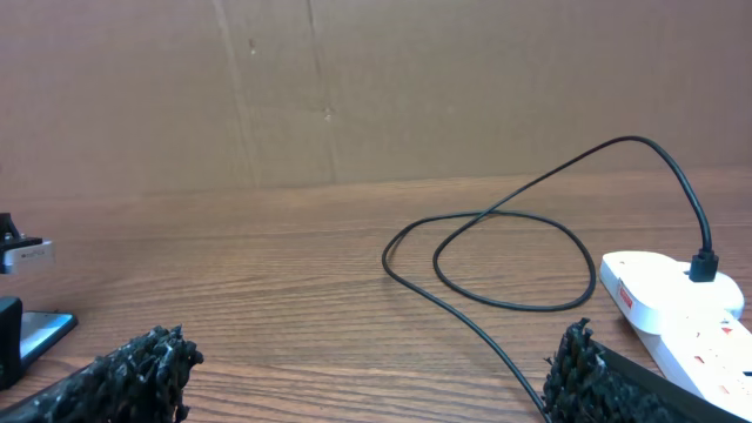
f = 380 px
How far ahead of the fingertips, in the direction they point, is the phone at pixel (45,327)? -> approximately 22.3 centimetres
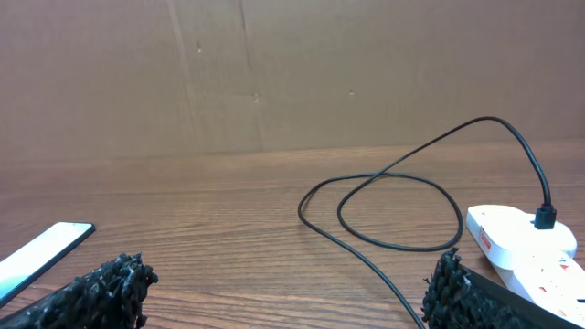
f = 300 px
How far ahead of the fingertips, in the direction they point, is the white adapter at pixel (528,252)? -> approximately 13.9 centimetres
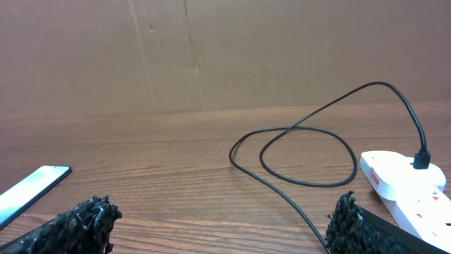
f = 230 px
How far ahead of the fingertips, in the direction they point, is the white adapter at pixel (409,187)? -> approximately 14.1 centimetres
